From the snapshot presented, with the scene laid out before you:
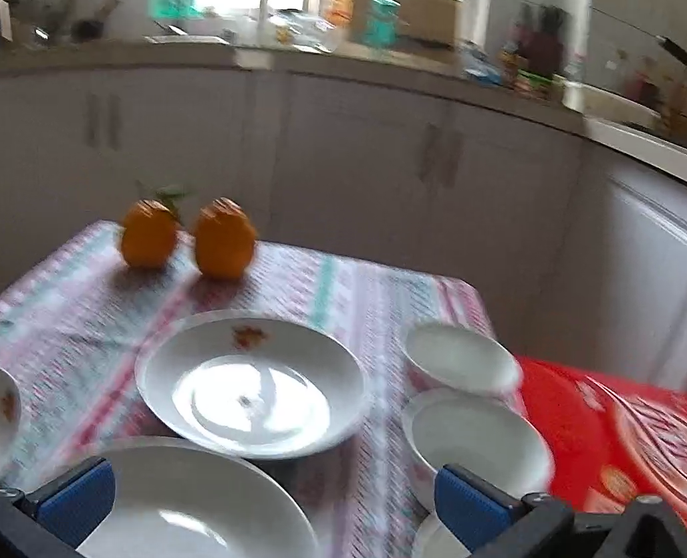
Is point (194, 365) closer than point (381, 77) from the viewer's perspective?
Yes

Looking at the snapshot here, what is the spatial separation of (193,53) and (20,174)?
591 mm

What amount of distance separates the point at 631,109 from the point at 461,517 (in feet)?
4.349

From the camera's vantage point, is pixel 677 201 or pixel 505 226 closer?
pixel 677 201

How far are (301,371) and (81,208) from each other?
104.1 centimetres

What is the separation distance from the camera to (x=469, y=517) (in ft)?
0.342

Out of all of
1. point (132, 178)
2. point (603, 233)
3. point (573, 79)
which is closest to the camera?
point (603, 233)

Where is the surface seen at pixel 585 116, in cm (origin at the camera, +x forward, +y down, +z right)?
(105.7, -40.4, 58.8)

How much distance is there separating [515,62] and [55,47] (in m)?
1.307

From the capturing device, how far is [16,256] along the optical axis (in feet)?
4.053

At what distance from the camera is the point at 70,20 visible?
1.363m

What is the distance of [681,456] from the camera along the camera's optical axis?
431mm

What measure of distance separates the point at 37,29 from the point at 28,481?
1.488m

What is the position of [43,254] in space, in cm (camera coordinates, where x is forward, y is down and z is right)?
(123.9, -9.5, -84.8)

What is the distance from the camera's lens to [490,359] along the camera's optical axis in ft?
1.442

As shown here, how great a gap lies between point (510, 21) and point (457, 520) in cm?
171.2

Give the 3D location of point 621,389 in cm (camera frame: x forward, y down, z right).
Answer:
(53.2, 12.1, 34.5)

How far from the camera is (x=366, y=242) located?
4.108 feet

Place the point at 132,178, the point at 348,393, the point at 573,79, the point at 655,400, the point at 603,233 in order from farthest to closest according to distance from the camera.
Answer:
the point at 573,79 > the point at 132,178 > the point at 603,233 > the point at 655,400 > the point at 348,393

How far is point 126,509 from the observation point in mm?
263

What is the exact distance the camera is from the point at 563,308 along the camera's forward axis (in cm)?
118.4

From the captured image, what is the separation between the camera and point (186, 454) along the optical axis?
285 millimetres
